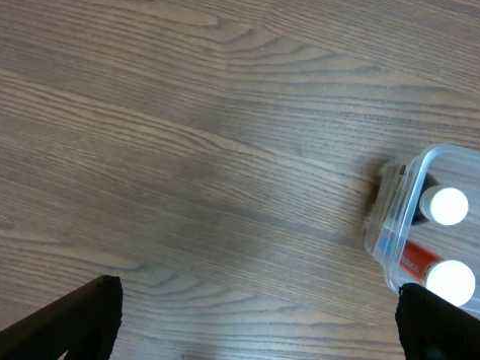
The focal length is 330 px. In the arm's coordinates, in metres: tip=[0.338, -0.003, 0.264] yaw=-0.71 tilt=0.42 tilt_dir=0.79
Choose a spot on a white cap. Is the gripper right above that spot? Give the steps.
White cap: pixel (450, 279)
Going straight down, the gripper lands at: (249, 200)
Error right in the image ≈ 0.143 m
Error up in the image ≈ -0.041 m
Image right, in the arm's axes = (cos(yaw), sin(yaw)) = (cos(-0.71), sin(-0.71)) = (0.758, -0.652)
Image up, in the arm's axes = (-sin(yaw), cos(yaw)) = (0.652, 0.758)
Move = error right · image right + error up · image up = 0.143 · (0.758, -0.652) + (-0.041) · (0.652, 0.758) = (0.082, -0.124) m
Goal = tip + move = (0.338, -0.003) + (0.082, -0.124) = (0.420, -0.127) m
Distance to move = √(0.082² + (-0.124)²) = 0.149 m
Lined up (within 0.02 m)? 0.149 ≥ 0.02, so no
